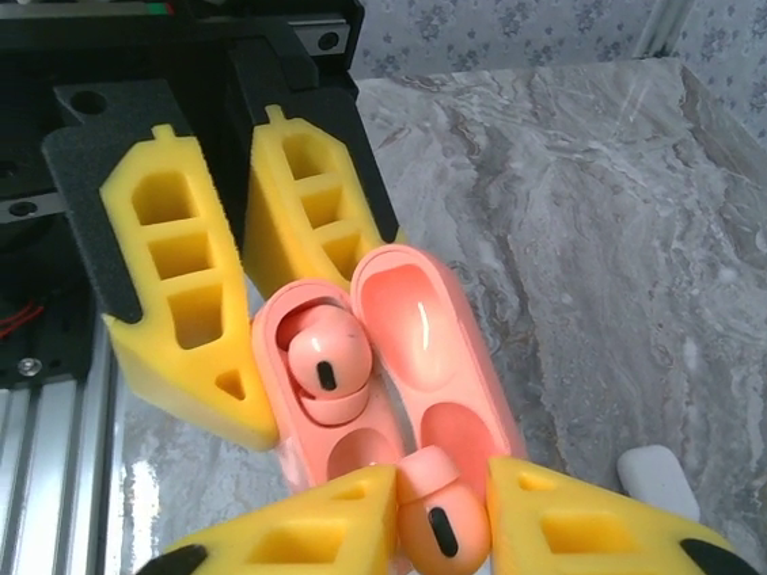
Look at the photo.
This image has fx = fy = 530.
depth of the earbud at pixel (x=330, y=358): 4 inches
